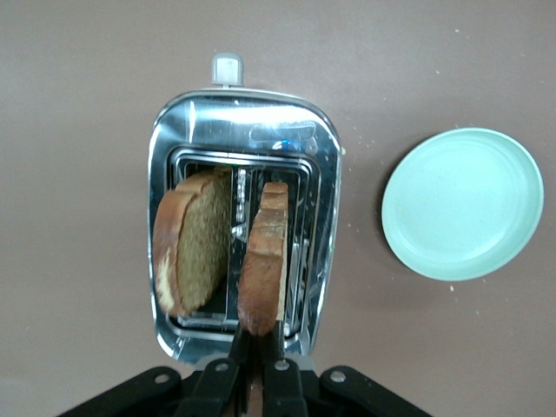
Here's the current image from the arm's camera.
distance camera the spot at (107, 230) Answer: About 47.1 cm from the camera.
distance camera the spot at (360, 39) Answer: About 39.5 cm from the camera.
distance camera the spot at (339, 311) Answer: About 49.5 cm from the camera.
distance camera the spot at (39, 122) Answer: About 43.3 cm from the camera.
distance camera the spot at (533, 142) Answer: About 42.1 cm from the camera.
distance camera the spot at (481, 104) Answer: About 41.1 cm from the camera.
